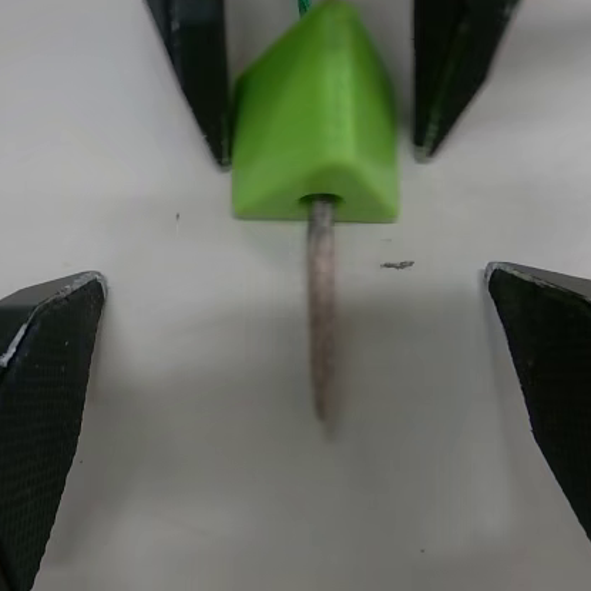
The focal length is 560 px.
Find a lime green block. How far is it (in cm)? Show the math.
Pixel: (315, 131)
Edge pixels: (314, 7), (314, 194)
Size in the image = 194 − 7 = 187 px
Real size ≈ 3.0 cm
Distance from the camera = focal length × real size / size in the image = 560 × 3.0 / 187 = 9.0 cm
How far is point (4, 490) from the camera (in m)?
0.063
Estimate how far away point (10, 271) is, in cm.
10.1
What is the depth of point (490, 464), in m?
0.089
